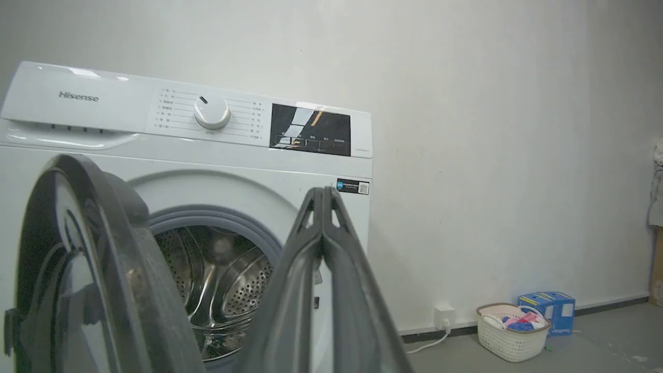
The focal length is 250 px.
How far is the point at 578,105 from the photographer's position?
130.8 centimetres

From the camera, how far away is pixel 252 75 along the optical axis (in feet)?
3.22

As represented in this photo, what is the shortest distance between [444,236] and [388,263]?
1.001ft

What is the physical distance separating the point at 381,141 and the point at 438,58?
0.48 metres

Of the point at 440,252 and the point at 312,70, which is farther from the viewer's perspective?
the point at 440,252

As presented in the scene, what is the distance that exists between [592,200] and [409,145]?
119.1cm

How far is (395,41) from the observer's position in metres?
1.09

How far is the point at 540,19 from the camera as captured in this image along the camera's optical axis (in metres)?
1.24

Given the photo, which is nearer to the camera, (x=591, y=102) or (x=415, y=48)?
(x=415, y=48)

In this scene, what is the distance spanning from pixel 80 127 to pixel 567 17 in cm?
208.0

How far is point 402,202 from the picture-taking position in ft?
3.66

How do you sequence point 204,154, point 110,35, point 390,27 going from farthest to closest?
point 390,27 → point 110,35 → point 204,154

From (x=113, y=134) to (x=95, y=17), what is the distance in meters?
0.86

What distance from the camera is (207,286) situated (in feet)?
2.46

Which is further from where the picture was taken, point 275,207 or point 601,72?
point 601,72

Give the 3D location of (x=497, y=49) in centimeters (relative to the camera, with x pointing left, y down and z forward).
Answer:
(-82.7, -63.5, 119.3)

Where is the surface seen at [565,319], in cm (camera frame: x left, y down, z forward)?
(-119.7, 70.0, 119.7)

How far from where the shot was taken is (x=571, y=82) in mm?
1293

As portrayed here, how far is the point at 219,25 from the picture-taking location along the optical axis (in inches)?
37.56

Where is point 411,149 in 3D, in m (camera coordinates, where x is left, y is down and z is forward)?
(-0.371, -0.134, 1.120)

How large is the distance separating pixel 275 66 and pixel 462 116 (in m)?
0.86

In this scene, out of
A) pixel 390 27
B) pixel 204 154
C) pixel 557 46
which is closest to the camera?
pixel 204 154

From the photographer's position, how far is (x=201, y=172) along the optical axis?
0.42 metres
